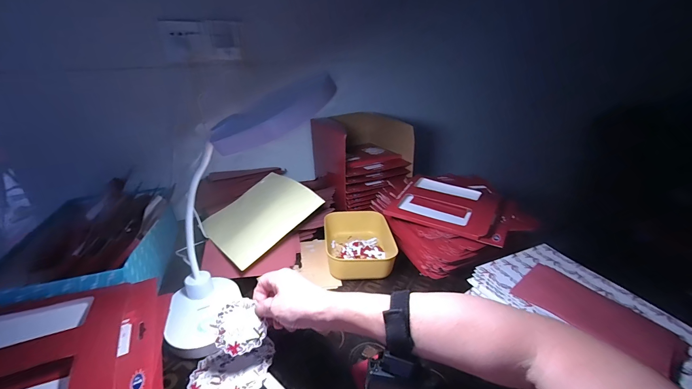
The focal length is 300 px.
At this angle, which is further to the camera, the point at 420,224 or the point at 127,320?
the point at 420,224

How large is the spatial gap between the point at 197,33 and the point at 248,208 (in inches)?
16.70

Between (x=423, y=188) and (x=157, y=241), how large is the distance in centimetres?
58.4

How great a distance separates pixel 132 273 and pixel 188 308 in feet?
0.332

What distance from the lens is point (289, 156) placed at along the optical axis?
1047 mm

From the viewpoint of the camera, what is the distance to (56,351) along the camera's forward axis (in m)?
0.356

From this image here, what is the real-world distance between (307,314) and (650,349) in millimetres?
465

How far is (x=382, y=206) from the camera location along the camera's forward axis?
0.744 m

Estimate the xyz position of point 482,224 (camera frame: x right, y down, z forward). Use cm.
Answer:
(27.0, 6.0, 60.0)

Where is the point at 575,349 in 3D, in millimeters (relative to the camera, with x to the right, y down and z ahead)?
(186, 125, 245)

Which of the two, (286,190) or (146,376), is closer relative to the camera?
(146,376)

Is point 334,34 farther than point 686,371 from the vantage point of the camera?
Yes

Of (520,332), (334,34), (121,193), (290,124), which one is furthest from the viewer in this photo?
(290,124)

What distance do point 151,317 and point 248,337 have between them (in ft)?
0.450

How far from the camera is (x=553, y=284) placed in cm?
50.3

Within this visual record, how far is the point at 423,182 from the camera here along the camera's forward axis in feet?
2.472

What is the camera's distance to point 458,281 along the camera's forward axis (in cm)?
57.9

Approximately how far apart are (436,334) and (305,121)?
2.773ft

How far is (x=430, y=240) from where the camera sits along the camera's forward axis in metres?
0.601

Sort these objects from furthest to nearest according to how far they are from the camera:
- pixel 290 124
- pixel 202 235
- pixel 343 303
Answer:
pixel 290 124, pixel 202 235, pixel 343 303

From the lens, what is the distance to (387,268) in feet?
1.915

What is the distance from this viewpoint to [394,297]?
1.091 feet

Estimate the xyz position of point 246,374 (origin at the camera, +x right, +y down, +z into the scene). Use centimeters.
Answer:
(-13.6, 24.5, 41.1)
